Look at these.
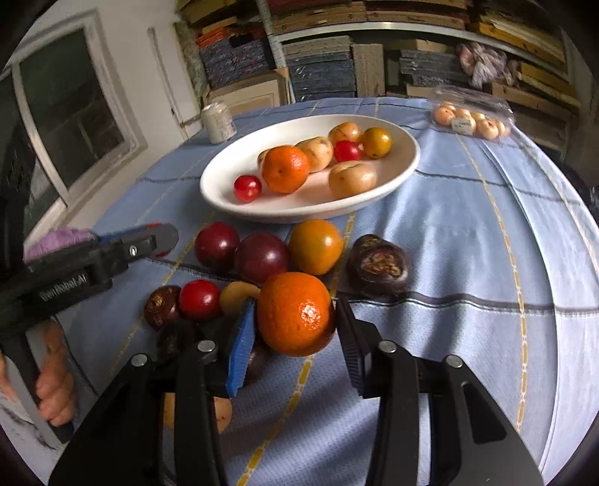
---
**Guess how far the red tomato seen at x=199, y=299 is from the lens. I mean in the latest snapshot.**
Its depth is about 147 millimeters.

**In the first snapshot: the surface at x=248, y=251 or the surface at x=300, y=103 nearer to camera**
Going with the surface at x=248, y=251.

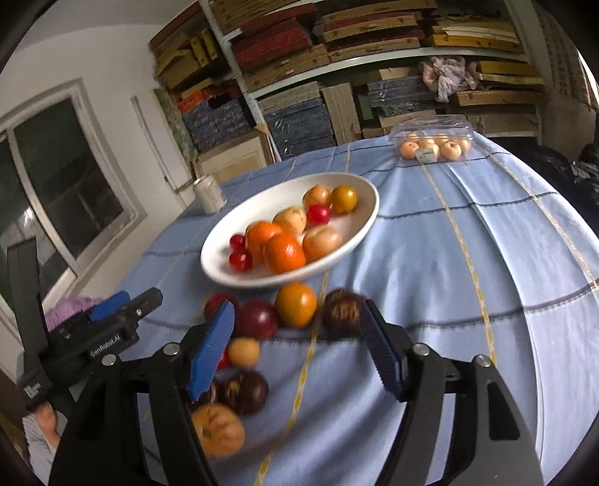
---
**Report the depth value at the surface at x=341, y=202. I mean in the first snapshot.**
The depth is 160 millimeters.

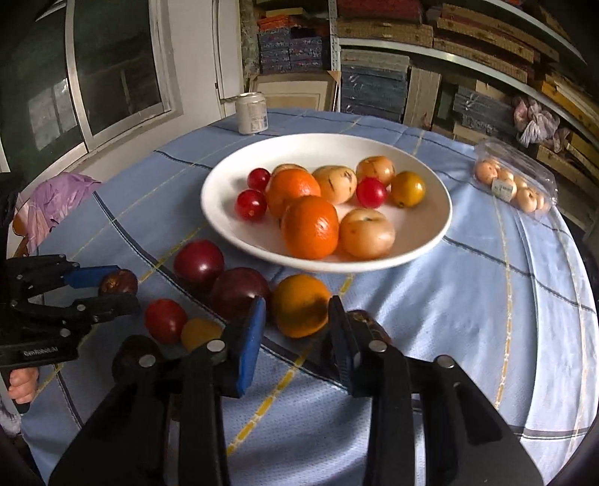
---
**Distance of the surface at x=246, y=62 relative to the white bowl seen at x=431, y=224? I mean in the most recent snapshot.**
It's about 1714 millimeters.

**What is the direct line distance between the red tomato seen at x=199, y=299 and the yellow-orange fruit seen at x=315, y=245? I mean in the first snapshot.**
I'd say 88 millimeters.

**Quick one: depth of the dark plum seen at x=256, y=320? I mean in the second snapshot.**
That's 190 millimeters.

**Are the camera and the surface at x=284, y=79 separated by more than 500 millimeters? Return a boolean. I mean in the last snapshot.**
True

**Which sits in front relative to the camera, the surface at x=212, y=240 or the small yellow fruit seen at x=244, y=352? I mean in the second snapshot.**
That would be the small yellow fruit seen at x=244, y=352.

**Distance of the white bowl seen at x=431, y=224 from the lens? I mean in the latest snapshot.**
Estimated at 178 millimeters.

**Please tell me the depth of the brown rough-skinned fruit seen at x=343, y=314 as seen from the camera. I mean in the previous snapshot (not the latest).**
Estimated at 176 millimeters.

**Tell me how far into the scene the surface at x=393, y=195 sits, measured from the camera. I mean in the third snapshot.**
I'd say 216 millimeters.

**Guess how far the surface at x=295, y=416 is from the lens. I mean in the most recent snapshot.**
106 millimeters or so.

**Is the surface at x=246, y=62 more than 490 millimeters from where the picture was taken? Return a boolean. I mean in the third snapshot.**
True

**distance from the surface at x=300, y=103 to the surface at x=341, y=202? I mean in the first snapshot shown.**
It comes to 547 millimeters.

